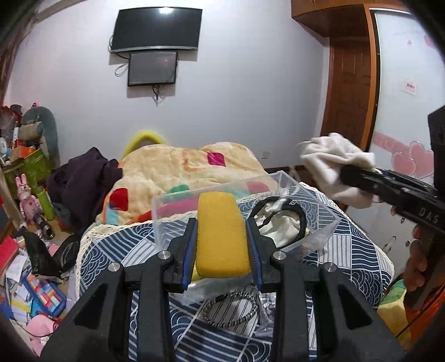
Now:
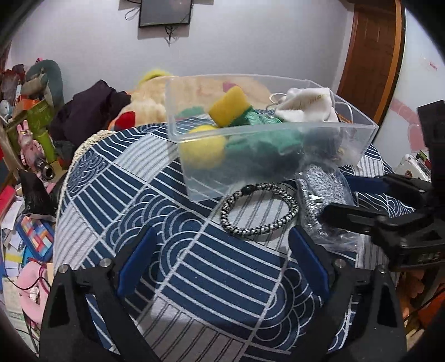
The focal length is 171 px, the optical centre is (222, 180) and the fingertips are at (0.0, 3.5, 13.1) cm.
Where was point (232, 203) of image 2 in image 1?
[211, 305]
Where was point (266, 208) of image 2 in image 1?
[235, 306]
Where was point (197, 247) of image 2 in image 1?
[189, 333]
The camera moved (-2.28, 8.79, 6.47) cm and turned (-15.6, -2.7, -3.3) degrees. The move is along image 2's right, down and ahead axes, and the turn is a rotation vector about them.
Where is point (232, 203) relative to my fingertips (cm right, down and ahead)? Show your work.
Match in image 1: (211, 305)
Lens distortion: too large to triangulate
Depth by eye ≈ 15.2 cm
Right of the camera = (x − centre x) × depth / focal length = (232 − 222) × 15.2 / 171 = 0.9 cm
Down from the camera = (y − centre y) × depth / focal length = (203 − 180) × 15.2 / 171 = 2.0 cm
From the fingertips = (right, down, depth) − fingertips = (0.9, 2.0, 15.2) − (0.0, 3.5, 13.1) = (0.9, -1.5, 2.1) cm
Between the fingers? no
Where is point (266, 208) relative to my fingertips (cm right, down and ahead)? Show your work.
Match in image 1: (235, 306)
Lens distortion: too large to triangulate
Depth by eye ≈ 15.3 cm
Right of the camera = (x − centre x) × depth / focal length = (266 − 222) × 15.3 / 171 = 3.9 cm
Down from the camera = (y − centre y) × depth / focal length = (208 − 180) × 15.3 / 171 = 2.5 cm
From the fingertips = (right, down, depth) − fingertips = (3.9, 2.5, 15.3) − (0.0, 3.5, 13.1) = (3.9, -1.0, 2.2) cm
Between the fingers? no
